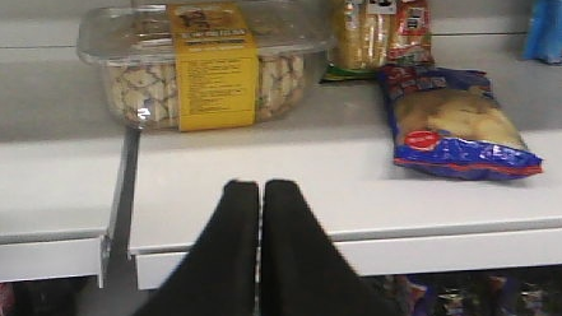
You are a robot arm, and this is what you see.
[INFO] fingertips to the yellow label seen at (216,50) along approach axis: 429 mm
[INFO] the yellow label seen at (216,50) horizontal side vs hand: left
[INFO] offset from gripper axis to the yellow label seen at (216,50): left by 36 mm and down by 114 mm
